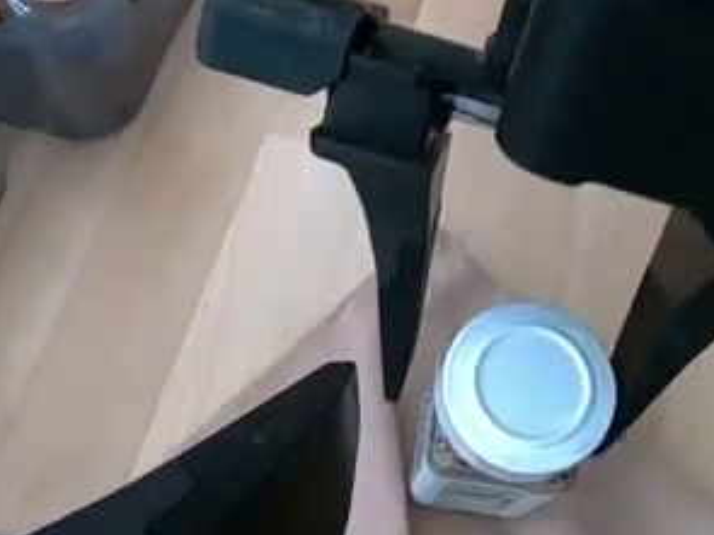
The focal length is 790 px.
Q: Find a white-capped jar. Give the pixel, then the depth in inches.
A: (514, 405), 8 inches
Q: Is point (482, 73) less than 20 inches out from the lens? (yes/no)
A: Yes
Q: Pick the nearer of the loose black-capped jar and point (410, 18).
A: I can't tell, because I don't see any loose black-capped jar.
